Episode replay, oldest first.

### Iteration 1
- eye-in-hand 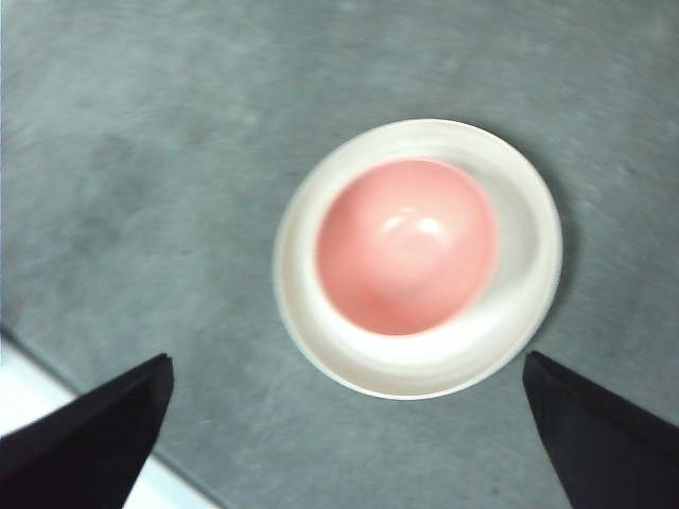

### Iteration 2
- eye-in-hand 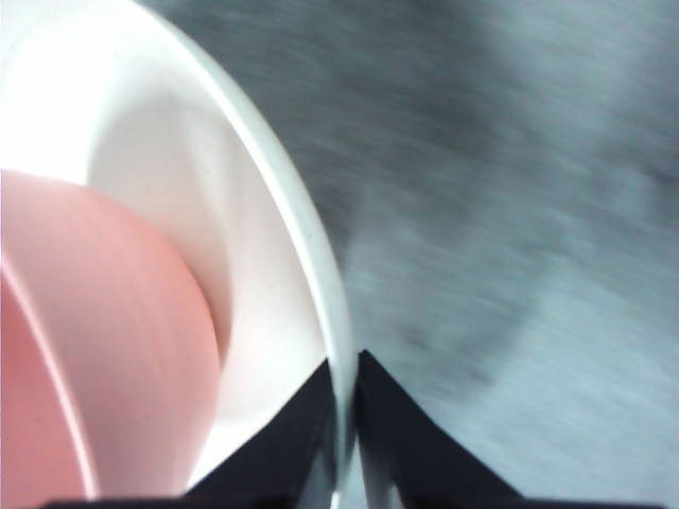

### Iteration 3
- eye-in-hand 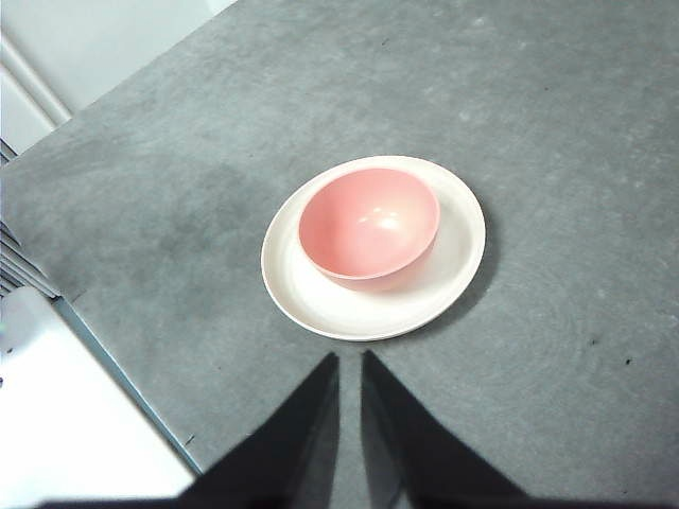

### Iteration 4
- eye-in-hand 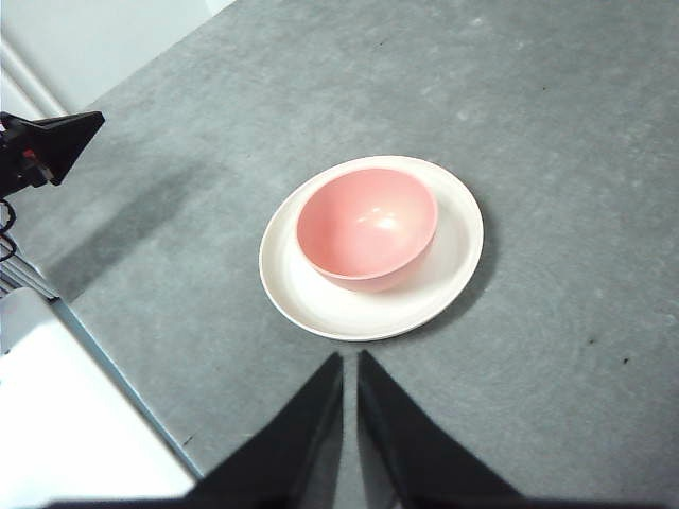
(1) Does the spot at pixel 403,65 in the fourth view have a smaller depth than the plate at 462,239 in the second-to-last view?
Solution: no
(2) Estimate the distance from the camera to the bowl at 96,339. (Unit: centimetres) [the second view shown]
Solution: about 8.9 cm
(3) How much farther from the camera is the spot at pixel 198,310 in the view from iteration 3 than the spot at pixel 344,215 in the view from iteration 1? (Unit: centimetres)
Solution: 11.1 cm
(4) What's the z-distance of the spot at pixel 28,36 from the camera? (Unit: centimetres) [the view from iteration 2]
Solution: about 13.5 cm
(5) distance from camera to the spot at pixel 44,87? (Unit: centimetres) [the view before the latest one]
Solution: about 128.7 cm
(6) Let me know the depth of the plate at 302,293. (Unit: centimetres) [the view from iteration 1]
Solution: about 36.9 cm
